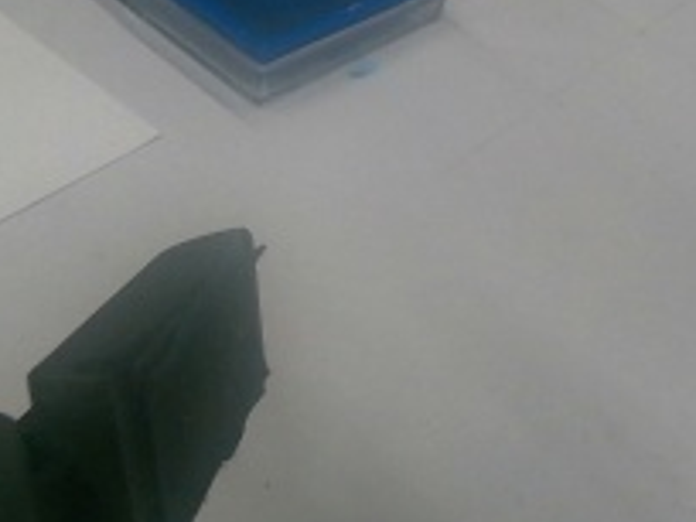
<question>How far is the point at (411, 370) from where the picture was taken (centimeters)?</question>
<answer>16.6cm</answer>
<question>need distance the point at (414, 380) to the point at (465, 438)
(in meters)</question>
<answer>0.017m</answer>
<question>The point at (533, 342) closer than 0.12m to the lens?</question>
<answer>nope</answer>
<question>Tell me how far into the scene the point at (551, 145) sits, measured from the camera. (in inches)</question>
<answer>8.9in</answer>
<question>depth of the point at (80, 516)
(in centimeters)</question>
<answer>7.3cm</answer>
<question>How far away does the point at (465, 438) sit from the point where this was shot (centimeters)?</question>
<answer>15.7cm</answer>
